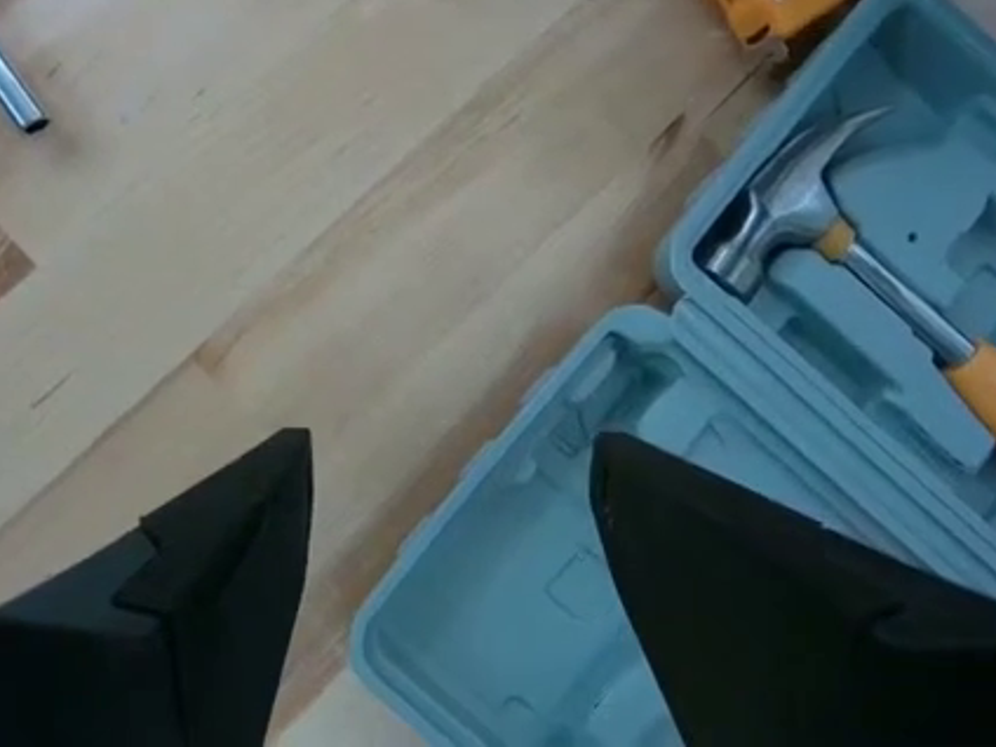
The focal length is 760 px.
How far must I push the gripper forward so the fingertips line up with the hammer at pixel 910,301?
Still 4.3 inches.
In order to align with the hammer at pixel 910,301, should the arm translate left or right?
Right, I think.
